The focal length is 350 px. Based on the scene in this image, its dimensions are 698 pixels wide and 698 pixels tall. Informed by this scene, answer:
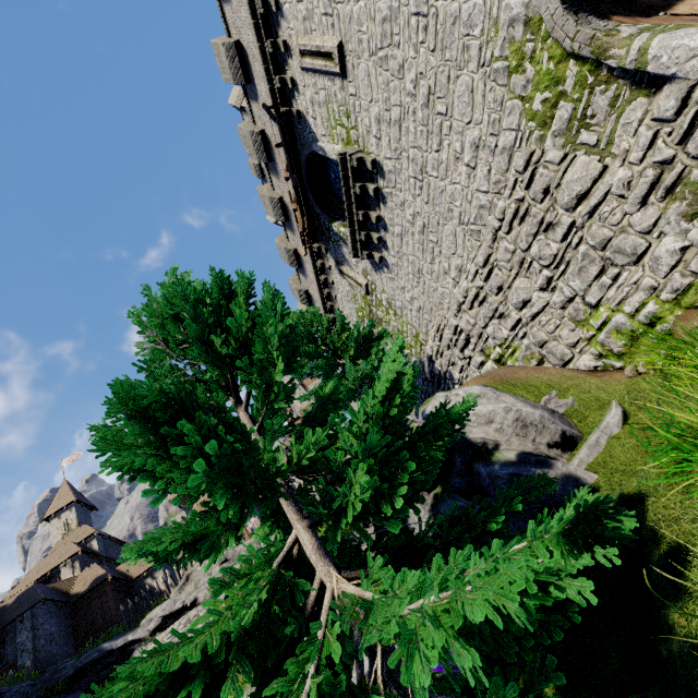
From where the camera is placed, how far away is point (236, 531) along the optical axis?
11.9ft

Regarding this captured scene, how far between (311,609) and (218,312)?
3.06m

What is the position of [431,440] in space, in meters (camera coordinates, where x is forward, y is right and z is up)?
(3.09, 0.73, -0.81)

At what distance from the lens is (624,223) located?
611 cm

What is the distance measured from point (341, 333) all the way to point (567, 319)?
327 inches

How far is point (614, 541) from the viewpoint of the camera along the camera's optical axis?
1.38 meters

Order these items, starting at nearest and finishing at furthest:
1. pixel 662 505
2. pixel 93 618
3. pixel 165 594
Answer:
1. pixel 662 505
2. pixel 165 594
3. pixel 93 618

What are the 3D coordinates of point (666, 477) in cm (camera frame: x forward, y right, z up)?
(363, 330, -133)

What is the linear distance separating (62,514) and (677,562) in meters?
58.5

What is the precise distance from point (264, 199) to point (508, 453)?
1741 centimetres

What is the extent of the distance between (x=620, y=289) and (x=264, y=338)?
6684 millimetres

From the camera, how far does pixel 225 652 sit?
8.34 ft

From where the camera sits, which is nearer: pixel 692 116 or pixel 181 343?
pixel 181 343

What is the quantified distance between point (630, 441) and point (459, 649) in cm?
575

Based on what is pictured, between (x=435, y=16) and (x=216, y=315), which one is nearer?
(x=216, y=315)

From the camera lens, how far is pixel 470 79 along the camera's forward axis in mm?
7426

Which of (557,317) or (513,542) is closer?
(513,542)

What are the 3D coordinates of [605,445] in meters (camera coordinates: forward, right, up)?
(5.63, 4.15, -1.56)

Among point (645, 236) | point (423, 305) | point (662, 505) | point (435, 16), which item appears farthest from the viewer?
point (423, 305)

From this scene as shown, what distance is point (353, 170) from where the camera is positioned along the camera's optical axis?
11.8 meters

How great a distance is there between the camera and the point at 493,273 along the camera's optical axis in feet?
30.0

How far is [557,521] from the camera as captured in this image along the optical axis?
5.46 ft

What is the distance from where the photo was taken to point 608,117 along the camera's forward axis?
233 inches
